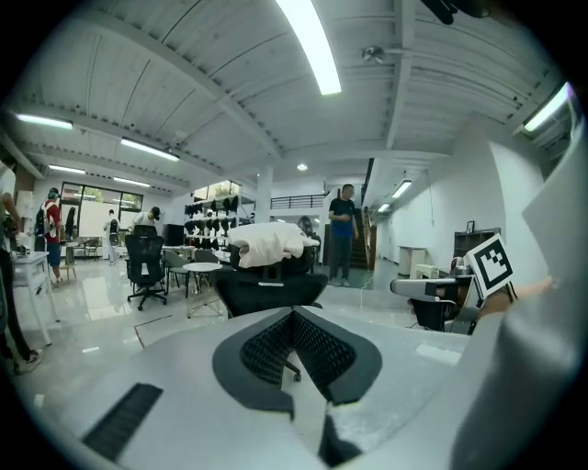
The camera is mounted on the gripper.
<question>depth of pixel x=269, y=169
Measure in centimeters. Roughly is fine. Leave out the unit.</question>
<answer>275</answer>
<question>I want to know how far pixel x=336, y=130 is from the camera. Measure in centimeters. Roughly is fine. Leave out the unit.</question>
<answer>190</answer>
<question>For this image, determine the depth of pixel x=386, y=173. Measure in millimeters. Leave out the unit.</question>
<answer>2716</answer>
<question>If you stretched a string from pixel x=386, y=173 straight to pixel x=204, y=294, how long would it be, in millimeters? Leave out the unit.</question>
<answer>4508</answer>
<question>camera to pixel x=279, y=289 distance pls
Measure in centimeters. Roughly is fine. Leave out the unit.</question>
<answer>56</answer>
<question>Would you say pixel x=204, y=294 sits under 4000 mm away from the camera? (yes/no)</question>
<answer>yes</answer>
